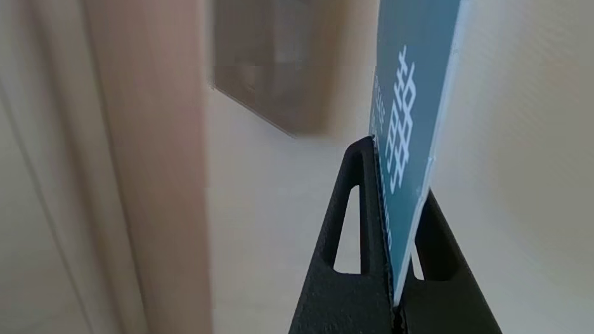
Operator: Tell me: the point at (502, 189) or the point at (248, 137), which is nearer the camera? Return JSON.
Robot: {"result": "point at (502, 189)"}
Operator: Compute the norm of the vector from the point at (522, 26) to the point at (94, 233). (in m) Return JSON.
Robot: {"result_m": 0.689}
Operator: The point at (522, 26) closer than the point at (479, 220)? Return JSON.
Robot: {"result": true}
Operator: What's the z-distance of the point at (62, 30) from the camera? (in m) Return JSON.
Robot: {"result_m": 0.508}
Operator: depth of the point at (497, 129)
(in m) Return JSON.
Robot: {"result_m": 0.151}
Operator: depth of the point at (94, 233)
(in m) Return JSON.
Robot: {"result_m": 0.674}
